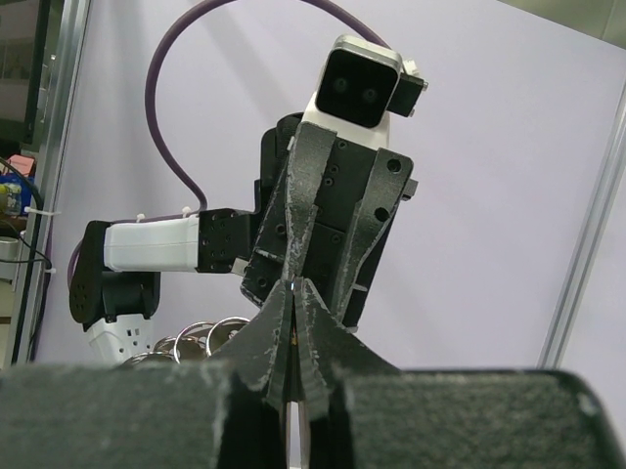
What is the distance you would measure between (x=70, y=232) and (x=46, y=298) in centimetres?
11.7

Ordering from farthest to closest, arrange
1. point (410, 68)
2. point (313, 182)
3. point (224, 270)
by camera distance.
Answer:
point (224, 270) → point (410, 68) → point (313, 182)

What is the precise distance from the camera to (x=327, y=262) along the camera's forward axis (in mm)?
216

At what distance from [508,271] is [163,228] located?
69.6 cm

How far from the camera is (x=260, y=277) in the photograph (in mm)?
239

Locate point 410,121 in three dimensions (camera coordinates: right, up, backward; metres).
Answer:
(0.174, 0.203, -0.764)

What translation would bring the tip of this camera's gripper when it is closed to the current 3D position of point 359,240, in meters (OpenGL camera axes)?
(0.030, 0.016, -0.065)

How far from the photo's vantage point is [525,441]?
3.0cm

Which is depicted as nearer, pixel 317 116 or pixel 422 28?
pixel 317 116

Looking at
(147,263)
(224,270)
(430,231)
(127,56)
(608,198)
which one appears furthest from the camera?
(608,198)

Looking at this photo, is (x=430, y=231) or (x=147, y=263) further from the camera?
(x=430, y=231)

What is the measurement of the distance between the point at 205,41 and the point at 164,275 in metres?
0.387

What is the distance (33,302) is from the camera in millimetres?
644

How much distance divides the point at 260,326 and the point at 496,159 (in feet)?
2.684

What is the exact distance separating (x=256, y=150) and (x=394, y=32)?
12.42 inches

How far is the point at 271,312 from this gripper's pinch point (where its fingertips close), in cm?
4.0

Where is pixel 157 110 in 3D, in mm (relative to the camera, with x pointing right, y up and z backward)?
(-248, 198, -665)

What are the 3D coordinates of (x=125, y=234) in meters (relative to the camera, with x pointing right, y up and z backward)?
(-0.210, 0.001, -0.464)

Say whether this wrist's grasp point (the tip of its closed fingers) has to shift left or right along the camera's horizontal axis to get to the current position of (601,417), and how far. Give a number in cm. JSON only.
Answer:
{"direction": "right", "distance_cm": 2.8}

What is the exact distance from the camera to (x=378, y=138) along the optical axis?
0.259 meters

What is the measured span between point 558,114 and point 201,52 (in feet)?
2.220

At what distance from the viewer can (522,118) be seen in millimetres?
815

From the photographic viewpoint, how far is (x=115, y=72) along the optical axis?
63.8 centimetres

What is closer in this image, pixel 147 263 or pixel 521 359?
pixel 147 263

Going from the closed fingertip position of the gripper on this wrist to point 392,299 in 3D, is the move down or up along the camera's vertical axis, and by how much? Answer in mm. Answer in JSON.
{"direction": "down", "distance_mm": 104}

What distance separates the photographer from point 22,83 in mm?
497

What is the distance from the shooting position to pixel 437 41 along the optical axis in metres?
0.754
